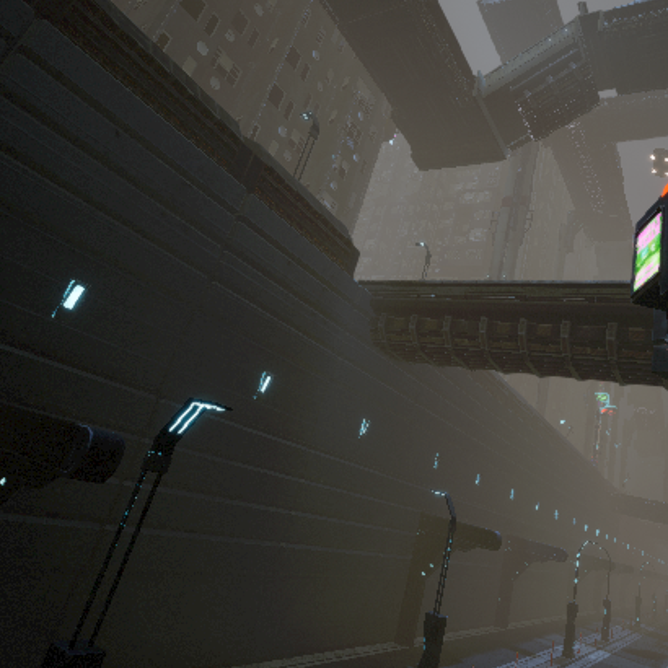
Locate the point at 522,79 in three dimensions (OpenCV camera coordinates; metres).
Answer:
(10.44, -14.18, 26.34)

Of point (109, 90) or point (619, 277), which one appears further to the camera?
point (619, 277)

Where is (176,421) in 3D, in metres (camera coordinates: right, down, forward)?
(-2.15, 1.17, 8.01)

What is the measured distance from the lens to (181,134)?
1318cm

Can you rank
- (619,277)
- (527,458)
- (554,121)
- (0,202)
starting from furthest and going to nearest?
(619,277) > (527,458) > (554,121) > (0,202)

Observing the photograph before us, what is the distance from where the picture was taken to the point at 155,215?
12.8 metres

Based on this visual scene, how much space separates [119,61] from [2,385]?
7.42m

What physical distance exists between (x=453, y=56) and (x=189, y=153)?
18.8 metres

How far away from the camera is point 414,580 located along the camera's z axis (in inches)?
911

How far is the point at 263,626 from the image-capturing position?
55.9ft

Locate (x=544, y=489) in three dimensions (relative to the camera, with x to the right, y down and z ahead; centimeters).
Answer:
(1605, 1158, 3901)

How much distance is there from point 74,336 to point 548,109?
25.5 meters

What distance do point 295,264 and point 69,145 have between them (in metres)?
7.04

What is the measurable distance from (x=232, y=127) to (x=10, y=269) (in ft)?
23.0

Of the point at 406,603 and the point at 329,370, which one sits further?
the point at 406,603

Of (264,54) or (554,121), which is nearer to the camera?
(554,121)

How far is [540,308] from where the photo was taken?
1567 centimetres

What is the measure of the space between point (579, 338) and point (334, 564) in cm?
1137

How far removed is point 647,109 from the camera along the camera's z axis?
1597 inches

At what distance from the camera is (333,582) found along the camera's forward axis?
1957cm

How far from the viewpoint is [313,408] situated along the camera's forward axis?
1807 centimetres

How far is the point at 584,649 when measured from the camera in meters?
31.1

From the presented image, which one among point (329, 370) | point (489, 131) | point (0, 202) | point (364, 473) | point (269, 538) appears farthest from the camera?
point (489, 131)
